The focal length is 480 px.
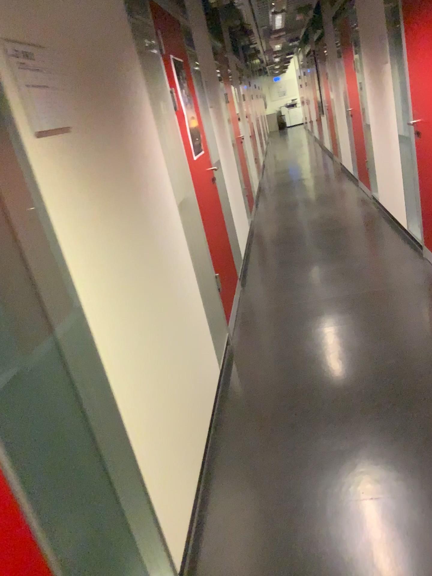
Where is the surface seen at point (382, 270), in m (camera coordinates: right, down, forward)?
(1.32, -0.09, 3.77)

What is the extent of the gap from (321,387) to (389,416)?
419 mm

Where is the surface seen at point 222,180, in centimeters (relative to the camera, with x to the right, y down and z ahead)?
(7, -87, 407)

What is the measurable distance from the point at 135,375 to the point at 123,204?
1.90 feet

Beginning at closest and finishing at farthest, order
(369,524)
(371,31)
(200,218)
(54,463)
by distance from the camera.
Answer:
(54,463) → (369,524) → (200,218) → (371,31)

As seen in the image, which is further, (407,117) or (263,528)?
(407,117)

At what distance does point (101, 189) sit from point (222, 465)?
4.35 feet

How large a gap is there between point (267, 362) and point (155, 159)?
138cm

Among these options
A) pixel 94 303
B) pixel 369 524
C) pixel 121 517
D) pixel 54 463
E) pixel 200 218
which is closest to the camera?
pixel 54 463

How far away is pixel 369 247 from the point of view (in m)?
4.33

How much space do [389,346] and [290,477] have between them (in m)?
1.10

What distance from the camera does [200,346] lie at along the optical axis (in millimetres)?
2412

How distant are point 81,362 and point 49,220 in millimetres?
396

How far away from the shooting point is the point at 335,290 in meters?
3.63

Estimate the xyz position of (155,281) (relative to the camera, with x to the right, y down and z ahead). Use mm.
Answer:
(-232, -2, 1864)

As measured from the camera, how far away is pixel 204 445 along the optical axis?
7.31 feet

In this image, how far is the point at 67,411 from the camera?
1235mm

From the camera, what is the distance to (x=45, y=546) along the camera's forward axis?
0.91 metres

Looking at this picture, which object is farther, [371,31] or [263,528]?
[371,31]

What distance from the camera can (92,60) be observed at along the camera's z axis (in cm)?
158

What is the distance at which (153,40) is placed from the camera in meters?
2.38

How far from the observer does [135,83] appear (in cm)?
203

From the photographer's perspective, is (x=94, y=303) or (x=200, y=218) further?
(x=200, y=218)
